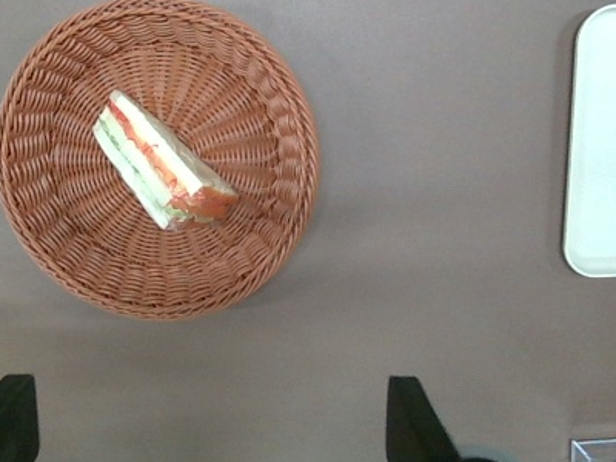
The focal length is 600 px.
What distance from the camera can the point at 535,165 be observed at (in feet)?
1.983

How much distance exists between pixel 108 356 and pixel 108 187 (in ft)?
0.606

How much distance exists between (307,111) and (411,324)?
25.6 cm

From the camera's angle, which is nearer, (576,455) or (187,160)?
(187,160)

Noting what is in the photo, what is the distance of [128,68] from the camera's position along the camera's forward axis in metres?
0.544

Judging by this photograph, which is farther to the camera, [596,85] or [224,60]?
[596,85]

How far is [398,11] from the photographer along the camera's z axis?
558 millimetres

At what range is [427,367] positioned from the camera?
65.1 cm

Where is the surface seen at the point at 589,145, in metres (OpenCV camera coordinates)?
(0.273, -0.084, 0.599)

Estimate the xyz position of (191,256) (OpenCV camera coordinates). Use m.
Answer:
(-0.116, 0.025, 0.588)

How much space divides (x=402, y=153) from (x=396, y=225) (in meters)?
0.073

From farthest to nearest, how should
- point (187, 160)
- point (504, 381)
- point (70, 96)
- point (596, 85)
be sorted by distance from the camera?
point (504, 381)
point (596, 85)
point (70, 96)
point (187, 160)

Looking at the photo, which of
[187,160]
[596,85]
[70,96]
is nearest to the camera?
[187,160]

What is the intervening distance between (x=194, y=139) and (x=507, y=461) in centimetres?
48.4

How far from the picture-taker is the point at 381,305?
630 millimetres

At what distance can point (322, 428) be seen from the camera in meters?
0.661

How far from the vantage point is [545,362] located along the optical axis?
658mm

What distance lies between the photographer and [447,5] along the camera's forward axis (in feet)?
1.837

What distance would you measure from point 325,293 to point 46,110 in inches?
12.90

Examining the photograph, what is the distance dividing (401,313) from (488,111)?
22.1cm

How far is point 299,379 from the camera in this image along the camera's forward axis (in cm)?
64.5

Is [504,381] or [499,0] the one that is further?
[504,381]

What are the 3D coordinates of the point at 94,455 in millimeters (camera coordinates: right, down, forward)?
(-234, 245, 652)
